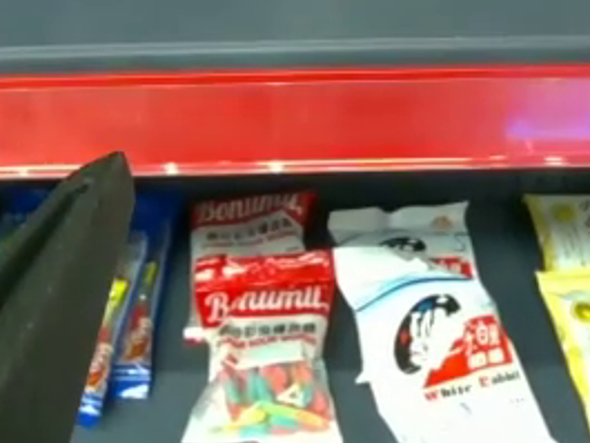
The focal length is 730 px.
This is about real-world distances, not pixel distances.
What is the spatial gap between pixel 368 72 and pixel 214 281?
37.1 centimetres

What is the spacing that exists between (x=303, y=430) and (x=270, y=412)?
1.06 inches

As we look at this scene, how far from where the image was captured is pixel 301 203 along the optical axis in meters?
0.640

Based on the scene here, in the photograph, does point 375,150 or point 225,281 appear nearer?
point 375,150

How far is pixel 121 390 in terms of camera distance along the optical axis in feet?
1.828

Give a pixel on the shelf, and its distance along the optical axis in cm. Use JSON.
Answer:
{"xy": [366, 114], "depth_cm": 24.6}

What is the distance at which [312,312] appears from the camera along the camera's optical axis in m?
0.561

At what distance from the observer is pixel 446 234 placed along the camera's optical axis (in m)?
0.621

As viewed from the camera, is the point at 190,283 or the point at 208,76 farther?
the point at 190,283

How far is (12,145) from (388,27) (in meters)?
0.137

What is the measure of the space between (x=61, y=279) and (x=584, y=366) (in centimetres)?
50.7

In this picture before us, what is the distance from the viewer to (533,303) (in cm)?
58.1

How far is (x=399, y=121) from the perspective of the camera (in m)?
0.245

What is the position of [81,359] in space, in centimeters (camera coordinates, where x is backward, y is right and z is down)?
(-10.7, -3.0, 2.0)

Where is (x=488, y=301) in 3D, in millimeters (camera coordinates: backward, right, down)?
(-536, 146, 61)

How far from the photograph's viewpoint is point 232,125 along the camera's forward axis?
253 millimetres

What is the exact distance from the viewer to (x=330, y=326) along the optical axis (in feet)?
1.905
